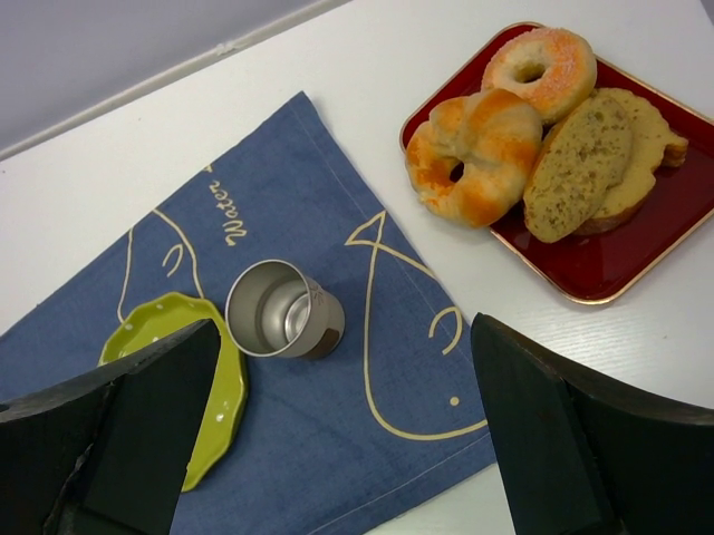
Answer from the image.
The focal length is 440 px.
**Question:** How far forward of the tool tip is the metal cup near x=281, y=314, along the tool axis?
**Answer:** 0.143 metres

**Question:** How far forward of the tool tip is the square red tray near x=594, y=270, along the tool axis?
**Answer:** 0.135 metres

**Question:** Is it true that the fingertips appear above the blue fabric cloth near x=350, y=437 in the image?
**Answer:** yes

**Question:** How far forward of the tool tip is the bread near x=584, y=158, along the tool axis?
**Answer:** 0.184 metres

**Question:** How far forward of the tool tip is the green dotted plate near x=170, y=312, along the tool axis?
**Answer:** 0.187 metres

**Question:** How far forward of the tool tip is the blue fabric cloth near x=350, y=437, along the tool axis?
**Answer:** 0.048 metres

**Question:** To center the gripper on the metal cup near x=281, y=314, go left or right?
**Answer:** left

